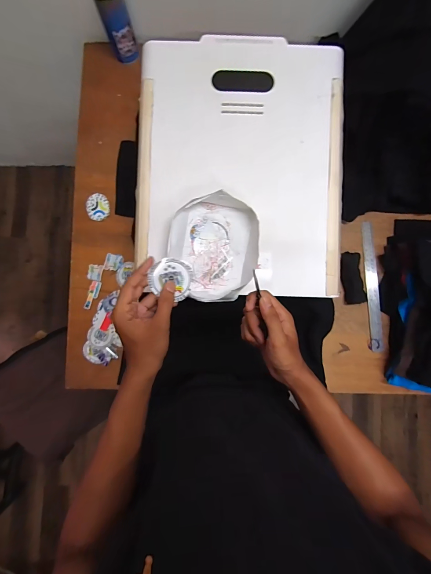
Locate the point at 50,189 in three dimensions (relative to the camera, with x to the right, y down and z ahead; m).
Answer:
(-0.970, -0.572, 1.664)

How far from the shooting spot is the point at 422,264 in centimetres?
61.2

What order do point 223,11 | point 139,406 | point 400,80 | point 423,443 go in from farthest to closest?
1. point 423,443
2. point 223,11
3. point 400,80
4. point 139,406

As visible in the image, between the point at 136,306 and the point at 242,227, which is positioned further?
the point at 242,227

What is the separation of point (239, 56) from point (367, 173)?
1.187ft

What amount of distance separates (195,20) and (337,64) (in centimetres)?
62.3

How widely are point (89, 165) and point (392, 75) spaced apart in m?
0.688

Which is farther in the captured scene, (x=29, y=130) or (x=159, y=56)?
(x=29, y=130)

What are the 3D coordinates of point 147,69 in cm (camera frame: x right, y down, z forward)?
(-13.7, -44.1, 57.3)

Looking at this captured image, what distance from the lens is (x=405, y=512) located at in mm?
356

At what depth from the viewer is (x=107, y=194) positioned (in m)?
0.711

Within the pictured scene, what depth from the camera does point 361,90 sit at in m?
0.593

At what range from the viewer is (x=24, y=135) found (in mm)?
1544

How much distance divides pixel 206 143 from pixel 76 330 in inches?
20.63

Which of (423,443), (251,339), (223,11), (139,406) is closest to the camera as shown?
(139,406)

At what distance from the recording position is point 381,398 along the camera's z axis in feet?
4.738

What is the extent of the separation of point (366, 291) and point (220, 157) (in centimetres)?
47.6

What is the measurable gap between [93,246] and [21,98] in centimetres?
138.0

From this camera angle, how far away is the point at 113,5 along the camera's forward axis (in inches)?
24.74

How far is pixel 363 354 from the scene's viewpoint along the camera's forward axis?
0.709 metres

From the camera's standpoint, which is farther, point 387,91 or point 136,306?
point 387,91

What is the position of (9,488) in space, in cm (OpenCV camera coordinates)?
(-95.6, 93.5, 131.7)

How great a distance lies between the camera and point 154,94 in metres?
0.560
